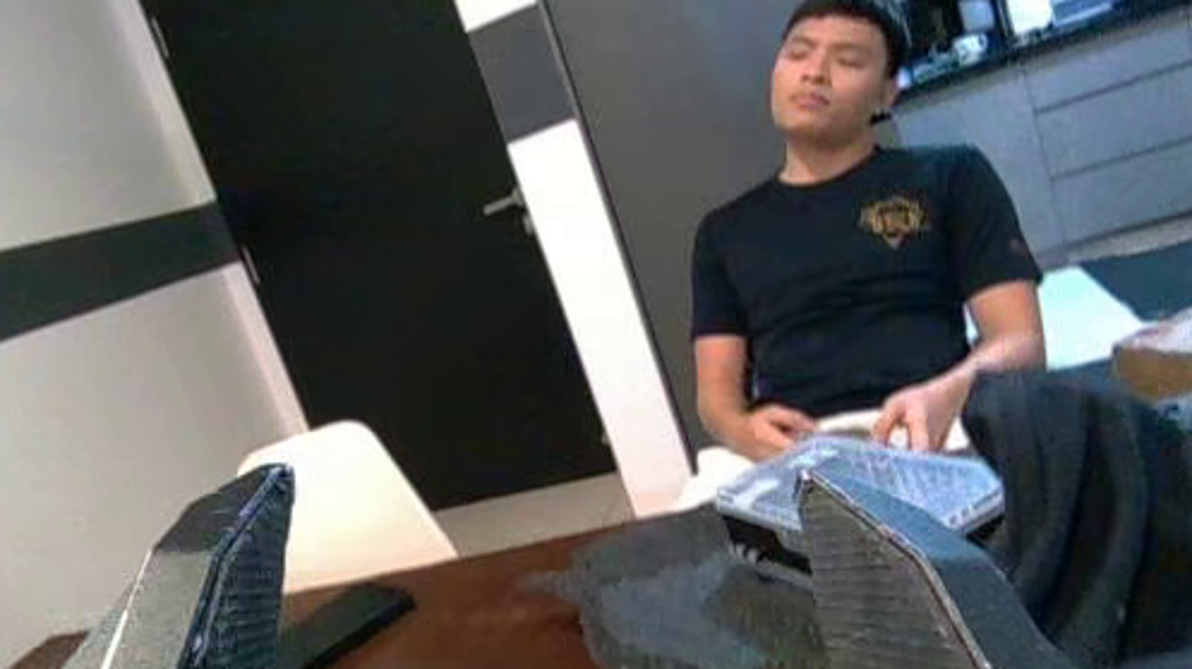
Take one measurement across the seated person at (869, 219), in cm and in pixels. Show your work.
Real size ≈ 39.9 cm
Edge pixels: (696, 230), (1015, 210)
Size in the image = √((1015 − 696)² + (230 − 210)²) = 320 px
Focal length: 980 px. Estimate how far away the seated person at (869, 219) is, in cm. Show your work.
Distance from the camera = focal length × real size ÷ size in the image = 980 × 39.9 ÷ 320 = 122.2 cm
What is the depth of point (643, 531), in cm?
66.0
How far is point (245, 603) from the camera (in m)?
0.088
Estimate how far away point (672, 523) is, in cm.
66.0
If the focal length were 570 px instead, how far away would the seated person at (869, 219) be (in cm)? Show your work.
Distance from the camera = focal length × real size ÷ size in the image = 570 × 39.9 ÷ 320 = 71.1 cm
